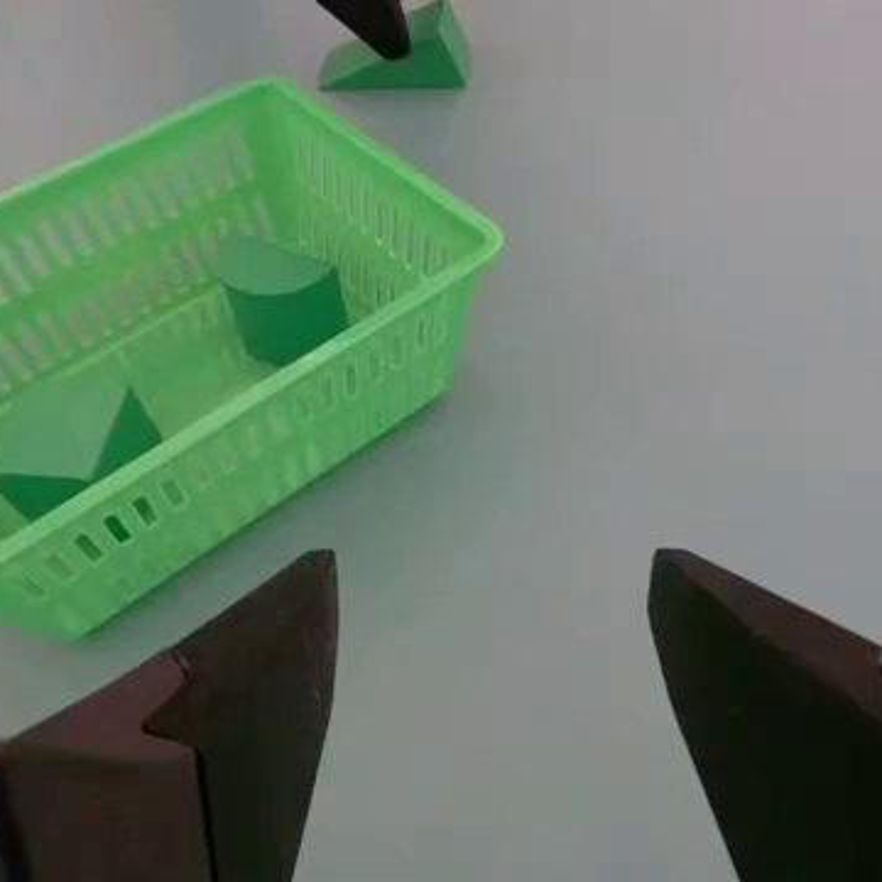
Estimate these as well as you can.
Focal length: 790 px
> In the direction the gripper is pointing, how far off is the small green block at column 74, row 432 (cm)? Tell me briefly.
About 8.6 cm, forward only.
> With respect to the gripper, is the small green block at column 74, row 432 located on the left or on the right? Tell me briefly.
Left, no doubt.
